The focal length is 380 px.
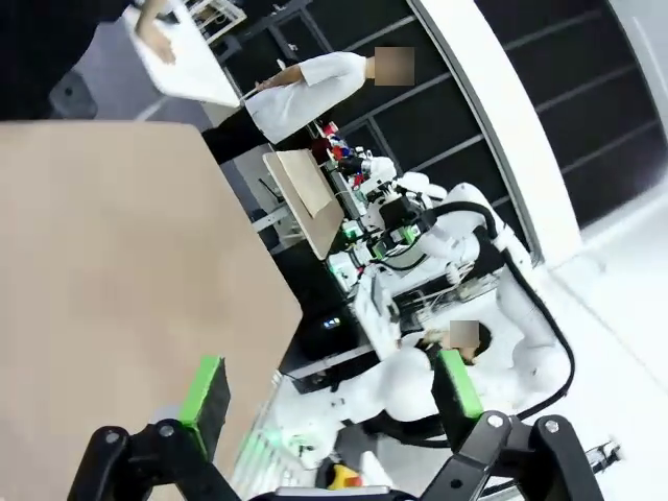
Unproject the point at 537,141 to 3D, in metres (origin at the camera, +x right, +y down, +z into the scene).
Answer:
(2.388, -1.355, 3.838)

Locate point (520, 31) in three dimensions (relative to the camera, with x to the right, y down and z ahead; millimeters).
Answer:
(2206, -2654, 3503)

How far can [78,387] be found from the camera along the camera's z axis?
1.091 ft

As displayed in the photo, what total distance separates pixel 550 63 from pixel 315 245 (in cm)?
390.0

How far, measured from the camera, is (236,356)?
651 millimetres

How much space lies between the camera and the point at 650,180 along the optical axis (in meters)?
3.710

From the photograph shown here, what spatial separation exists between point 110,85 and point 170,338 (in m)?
2.366

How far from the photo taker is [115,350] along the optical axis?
409 mm

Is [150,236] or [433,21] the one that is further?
[433,21]

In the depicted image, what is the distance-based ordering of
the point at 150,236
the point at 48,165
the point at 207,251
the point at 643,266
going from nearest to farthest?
the point at 48,165
the point at 150,236
the point at 207,251
the point at 643,266

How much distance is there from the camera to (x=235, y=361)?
0.639 m

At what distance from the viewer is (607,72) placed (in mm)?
3431

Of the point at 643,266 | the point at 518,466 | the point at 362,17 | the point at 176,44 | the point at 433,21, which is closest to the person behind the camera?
the point at 518,466

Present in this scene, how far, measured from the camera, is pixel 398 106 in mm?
4181

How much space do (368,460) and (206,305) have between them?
859 mm

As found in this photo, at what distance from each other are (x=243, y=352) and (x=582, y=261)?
14.446 feet

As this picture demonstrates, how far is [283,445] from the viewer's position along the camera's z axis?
838 mm

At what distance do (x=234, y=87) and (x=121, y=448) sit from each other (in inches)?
204.38

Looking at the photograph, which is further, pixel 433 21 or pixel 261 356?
pixel 433 21

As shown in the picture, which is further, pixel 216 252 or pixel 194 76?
pixel 194 76

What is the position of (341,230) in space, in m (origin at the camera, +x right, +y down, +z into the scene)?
(0.062, -0.189, 2.635)

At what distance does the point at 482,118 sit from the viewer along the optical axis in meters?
3.925

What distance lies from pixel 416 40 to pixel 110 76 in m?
3.390
